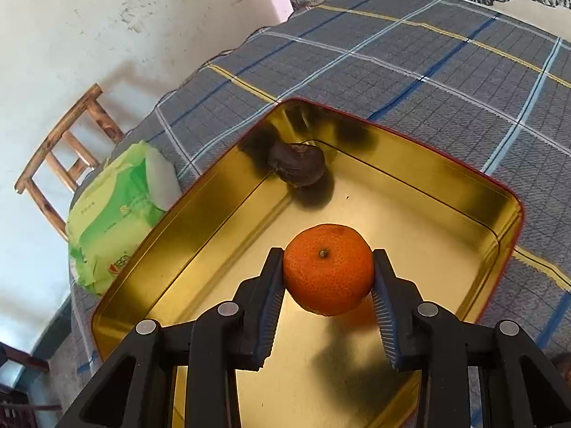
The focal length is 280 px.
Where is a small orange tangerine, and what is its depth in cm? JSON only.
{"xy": [328, 268], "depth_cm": 10.3}
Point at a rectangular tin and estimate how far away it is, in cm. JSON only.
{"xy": [462, 166], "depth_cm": 13.3}
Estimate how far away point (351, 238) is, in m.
0.111
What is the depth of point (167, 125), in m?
0.325
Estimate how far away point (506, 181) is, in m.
0.172
